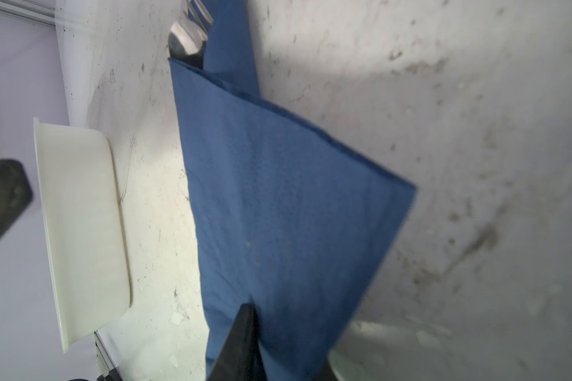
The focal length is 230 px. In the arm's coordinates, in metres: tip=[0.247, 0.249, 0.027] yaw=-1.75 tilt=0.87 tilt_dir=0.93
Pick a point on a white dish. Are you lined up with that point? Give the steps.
White dish: at (83, 215)
Going straight down, the gripper lands at: (283, 302)
Error right in the picture ≈ -0.248 m
Error up in the picture ≈ -0.001 m
Picture right, in the arm's axes = (cos(yaw), sin(yaw)) = (cos(-1.75), sin(-1.75)) = (-0.178, -0.984)
Picture up, in the arm's axes = (-sin(yaw), cos(yaw)) = (0.984, -0.178)
Move = error right · picture right + error up · picture up = -0.248 · (-0.178, -0.984) + (-0.001) · (0.984, -0.178) = (0.043, 0.244) m
New position = tip + move = (0.247, 0.249) + (0.043, 0.244) = (0.290, 0.493) m
Distance to move = √(0.043² + 0.244²) = 0.248 m
Lined up (within 0.02 m)? 0.248 ≥ 0.02, so no
